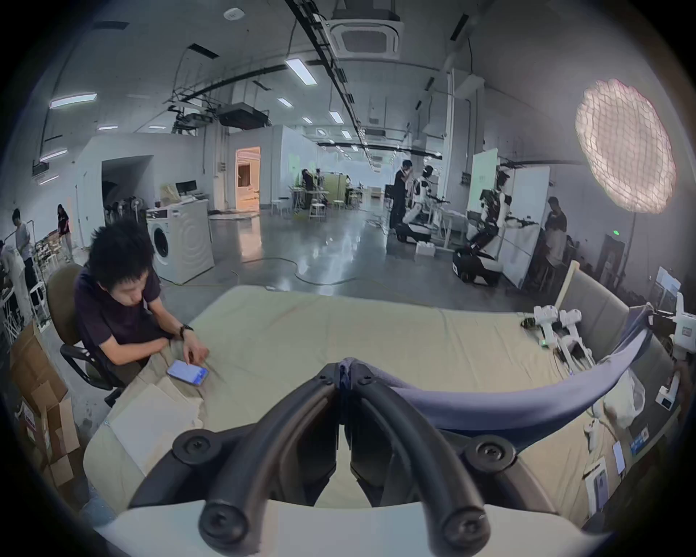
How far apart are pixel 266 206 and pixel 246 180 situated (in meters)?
1.292

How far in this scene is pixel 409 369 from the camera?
612mm

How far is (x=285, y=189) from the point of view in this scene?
6066 millimetres

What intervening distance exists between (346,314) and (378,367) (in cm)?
30.6

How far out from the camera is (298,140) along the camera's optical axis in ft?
19.175

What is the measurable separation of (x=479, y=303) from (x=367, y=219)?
13.736ft

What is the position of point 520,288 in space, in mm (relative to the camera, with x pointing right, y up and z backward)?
(2401, -130, -2211)

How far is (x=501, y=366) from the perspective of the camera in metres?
0.600

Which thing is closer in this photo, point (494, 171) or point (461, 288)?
point (461, 288)

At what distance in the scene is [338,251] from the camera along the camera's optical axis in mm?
3153

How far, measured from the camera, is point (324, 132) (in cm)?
595.7

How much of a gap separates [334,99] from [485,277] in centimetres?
642.5

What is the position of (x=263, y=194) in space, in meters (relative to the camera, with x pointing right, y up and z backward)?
(-2.810, 2.816, -6.077)

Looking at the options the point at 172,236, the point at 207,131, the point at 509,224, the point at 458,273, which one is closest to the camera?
the point at 172,236

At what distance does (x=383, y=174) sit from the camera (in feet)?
19.993

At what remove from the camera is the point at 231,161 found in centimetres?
552.7

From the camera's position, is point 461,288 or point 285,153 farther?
point 285,153

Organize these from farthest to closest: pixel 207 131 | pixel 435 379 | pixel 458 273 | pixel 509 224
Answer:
pixel 207 131 → pixel 458 273 → pixel 509 224 → pixel 435 379

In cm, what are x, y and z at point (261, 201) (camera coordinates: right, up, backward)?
(-293.2, 259.7, -619.8)

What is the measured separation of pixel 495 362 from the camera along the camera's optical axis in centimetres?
62.4

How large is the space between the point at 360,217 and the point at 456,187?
2.892 metres

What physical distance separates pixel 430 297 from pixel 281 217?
4.628m

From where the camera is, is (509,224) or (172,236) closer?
(172,236)
